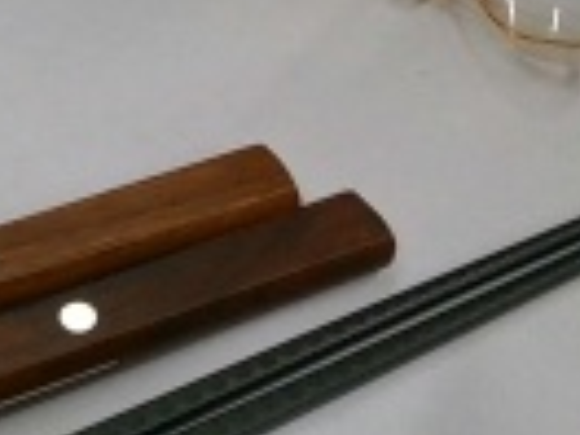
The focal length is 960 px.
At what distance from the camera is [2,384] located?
0.141m

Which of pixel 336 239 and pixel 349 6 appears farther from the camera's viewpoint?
pixel 349 6

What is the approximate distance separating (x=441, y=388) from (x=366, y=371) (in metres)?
0.013

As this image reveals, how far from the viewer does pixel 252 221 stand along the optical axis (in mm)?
175

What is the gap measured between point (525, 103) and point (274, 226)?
8.7cm

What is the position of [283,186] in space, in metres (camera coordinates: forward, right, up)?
(0.178, -0.002, 0.006)

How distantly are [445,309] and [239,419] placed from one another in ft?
0.156

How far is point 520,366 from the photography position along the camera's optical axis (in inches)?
6.85

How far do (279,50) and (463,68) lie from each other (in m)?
0.046

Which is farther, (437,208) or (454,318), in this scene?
(437,208)

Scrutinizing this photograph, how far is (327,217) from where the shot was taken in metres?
0.177

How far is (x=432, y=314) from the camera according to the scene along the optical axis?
6.98 inches

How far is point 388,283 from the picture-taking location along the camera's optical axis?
18.2 cm

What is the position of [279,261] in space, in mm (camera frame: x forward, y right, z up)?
(168, -2, -8)

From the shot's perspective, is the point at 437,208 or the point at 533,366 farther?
the point at 437,208

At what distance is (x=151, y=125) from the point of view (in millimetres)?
199

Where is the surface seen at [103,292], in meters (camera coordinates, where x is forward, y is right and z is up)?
(0.155, -0.031, -0.012)

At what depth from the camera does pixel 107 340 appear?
0.492 ft

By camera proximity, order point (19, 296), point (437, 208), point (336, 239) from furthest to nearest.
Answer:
point (437, 208)
point (336, 239)
point (19, 296)

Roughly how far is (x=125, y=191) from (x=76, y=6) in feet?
0.233

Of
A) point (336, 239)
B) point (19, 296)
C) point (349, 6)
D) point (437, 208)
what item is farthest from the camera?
point (349, 6)

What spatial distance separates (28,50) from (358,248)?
0.290ft

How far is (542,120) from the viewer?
0.227 metres
